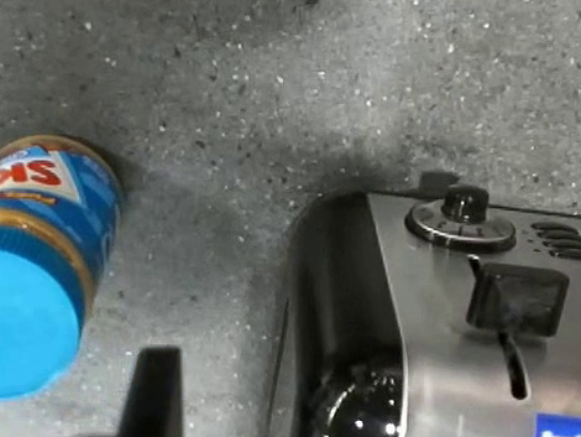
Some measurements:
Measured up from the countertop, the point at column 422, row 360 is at 170 millimeters.
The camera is 434 millimeters above the countertop.
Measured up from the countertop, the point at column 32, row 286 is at 128 millimeters.
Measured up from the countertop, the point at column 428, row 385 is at 178 millimeters.
